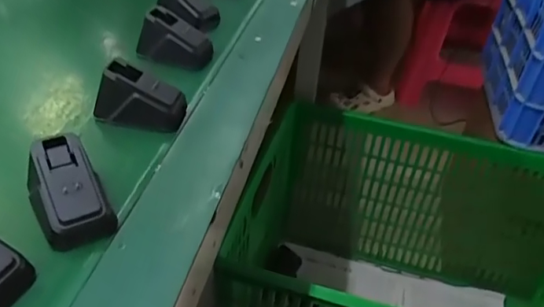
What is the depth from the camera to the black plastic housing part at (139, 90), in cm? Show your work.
Opposite edges: (99, 85), (186, 109)
Actual size parallel to the image plane ≈ 7.3 cm
Size in pixels = sqrt((186 - 99)^2 + (109 - 85)^2) = 90 px
Focal length ≈ 500 px
Depth = focal length * actual size / size in pixels = 500 * 7.3 / 90 = 40.6 cm
